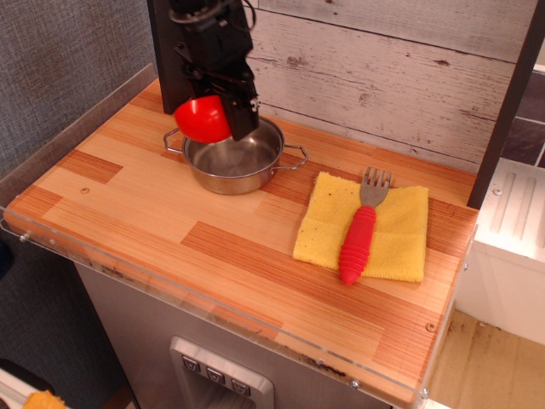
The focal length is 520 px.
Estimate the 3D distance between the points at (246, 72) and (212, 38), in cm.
3.8
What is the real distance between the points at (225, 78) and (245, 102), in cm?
3.8
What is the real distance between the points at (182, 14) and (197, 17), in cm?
1.5
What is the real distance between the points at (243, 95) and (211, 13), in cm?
6.5
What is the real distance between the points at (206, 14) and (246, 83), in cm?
5.7
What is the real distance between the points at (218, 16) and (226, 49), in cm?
2.7
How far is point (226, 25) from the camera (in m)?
0.406
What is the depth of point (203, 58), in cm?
41.1
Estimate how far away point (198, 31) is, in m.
0.393
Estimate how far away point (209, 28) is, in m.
0.398
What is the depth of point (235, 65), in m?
0.412
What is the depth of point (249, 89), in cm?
40.6
